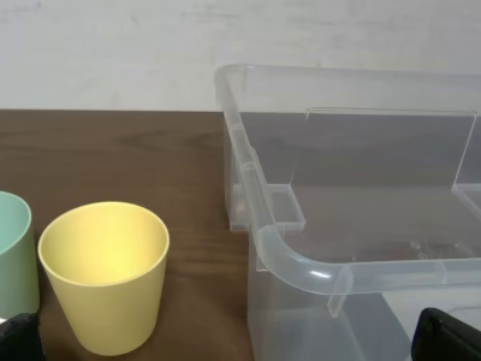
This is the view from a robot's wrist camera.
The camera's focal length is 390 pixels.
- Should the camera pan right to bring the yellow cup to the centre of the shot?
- no
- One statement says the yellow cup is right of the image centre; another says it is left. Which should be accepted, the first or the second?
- the second
